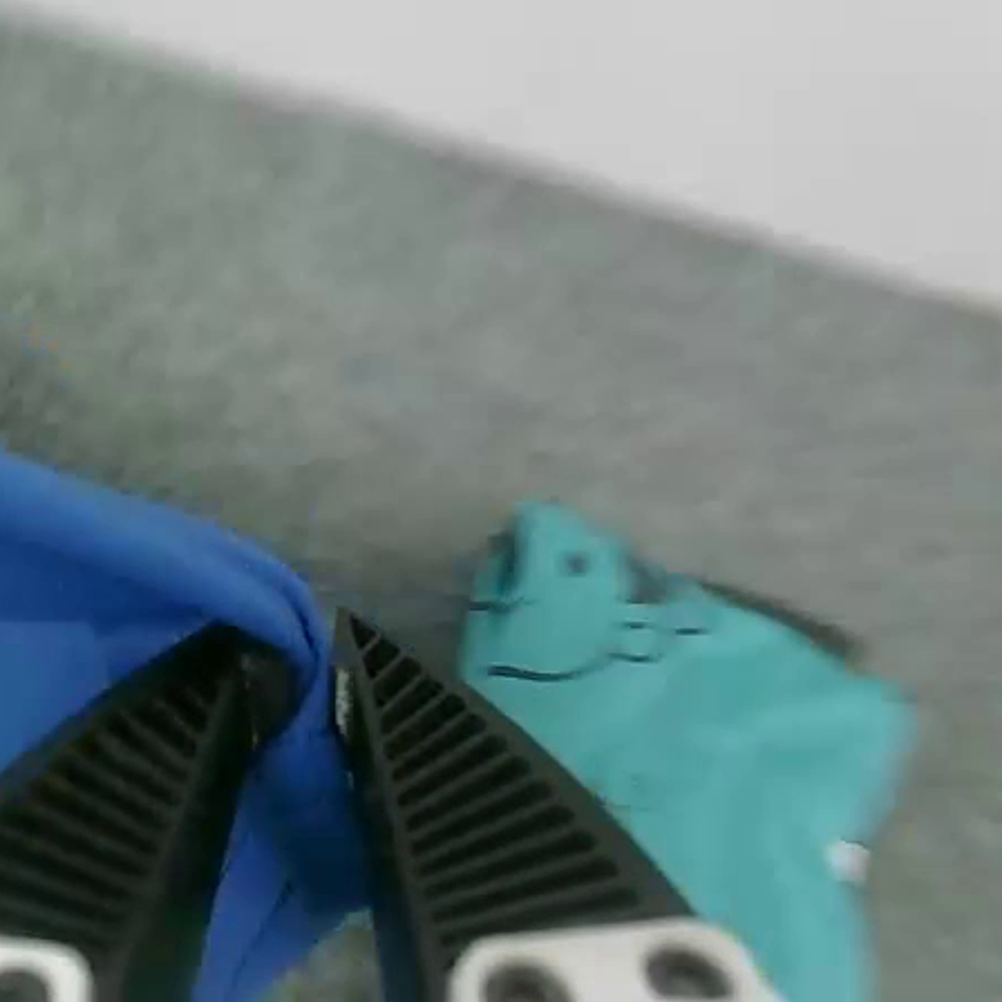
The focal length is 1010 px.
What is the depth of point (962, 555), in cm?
47.2
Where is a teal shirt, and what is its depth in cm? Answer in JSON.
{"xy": [663, 723], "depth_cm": 33.4}
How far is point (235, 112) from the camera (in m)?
0.464
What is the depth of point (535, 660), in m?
0.331
